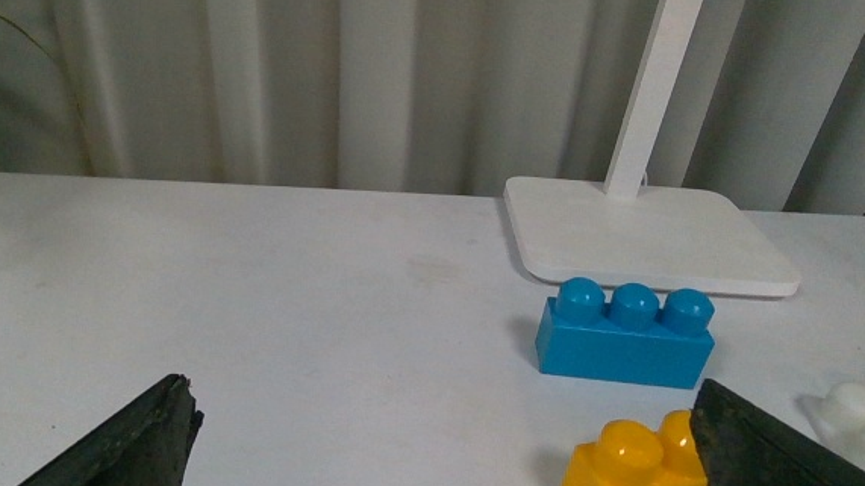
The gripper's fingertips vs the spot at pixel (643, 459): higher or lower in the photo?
Higher
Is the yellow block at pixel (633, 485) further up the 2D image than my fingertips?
No
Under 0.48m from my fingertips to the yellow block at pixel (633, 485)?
Yes
